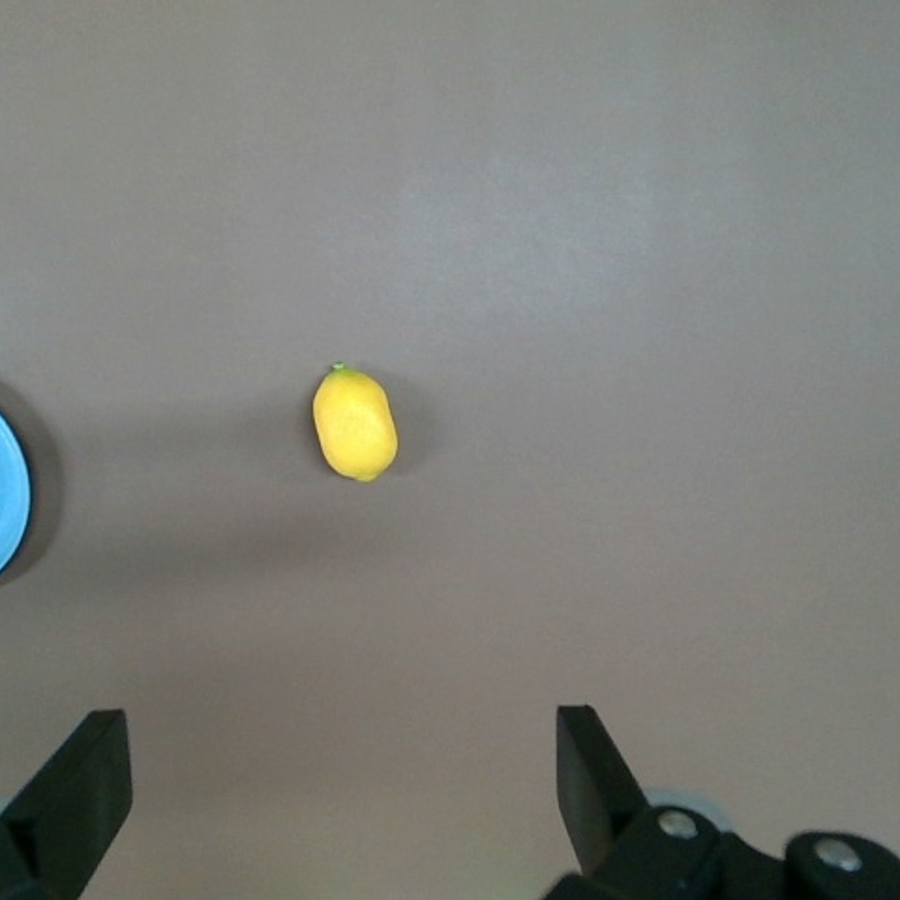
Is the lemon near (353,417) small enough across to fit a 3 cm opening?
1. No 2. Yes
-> 1. No
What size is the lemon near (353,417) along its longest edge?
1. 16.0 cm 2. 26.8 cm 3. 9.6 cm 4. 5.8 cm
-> 3. 9.6 cm
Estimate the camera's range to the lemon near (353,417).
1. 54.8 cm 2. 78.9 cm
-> 1. 54.8 cm
